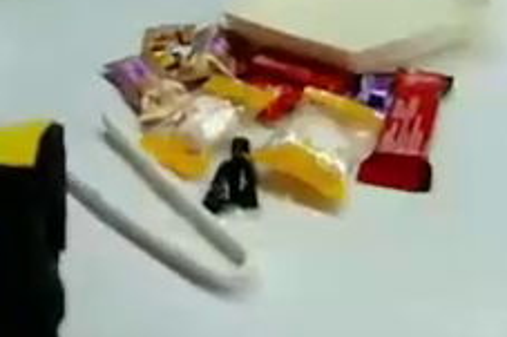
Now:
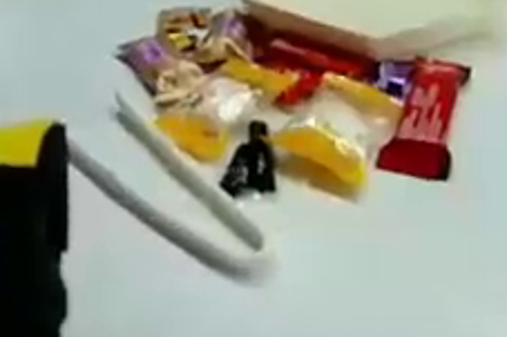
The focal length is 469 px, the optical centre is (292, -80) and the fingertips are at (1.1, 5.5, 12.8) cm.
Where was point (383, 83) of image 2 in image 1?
[364, 96]
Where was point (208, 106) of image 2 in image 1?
[191, 123]
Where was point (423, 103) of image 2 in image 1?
[404, 116]
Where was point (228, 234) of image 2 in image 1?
[211, 251]
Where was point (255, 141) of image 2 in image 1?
[237, 158]
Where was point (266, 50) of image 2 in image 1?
[249, 65]
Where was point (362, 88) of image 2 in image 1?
[344, 101]
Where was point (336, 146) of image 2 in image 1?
[316, 160]
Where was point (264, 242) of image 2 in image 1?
[247, 258]
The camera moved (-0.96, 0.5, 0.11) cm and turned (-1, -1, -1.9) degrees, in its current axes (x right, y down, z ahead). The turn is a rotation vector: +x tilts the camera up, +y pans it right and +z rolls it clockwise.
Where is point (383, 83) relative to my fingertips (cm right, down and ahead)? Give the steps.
Match in image 1: (364, 96)
Lens distortion: too large to triangulate
Depth by eye: about 26.4 cm
Right of the camera: about 5.4 cm
Down from the camera: about 9.8 cm
From the fingertips = (right, down, depth) - fingertips = (5.4, 9.8, 26.4) - (1.1, 5.5, 12.8) = (4.3, 4.3, 13.6) cm
Would the fingertips close on that exact spot? no
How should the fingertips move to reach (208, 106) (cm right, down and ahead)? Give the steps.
Match in image 1: (191, 123)
Lens distortion: too large to triangulate
Depth by eye: about 24.0 cm
Right of the camera: about -4.6 cm
Down from the camera: about 10.2 cm
From the fingertips = (right, down, depth) - fingertips = (-4.6, 10.2, 24.0) - (1.1, 5.5, 12.8) = (-5.7, 4.7, 11.2) cm
Would the fingertips close on that exact spot? no
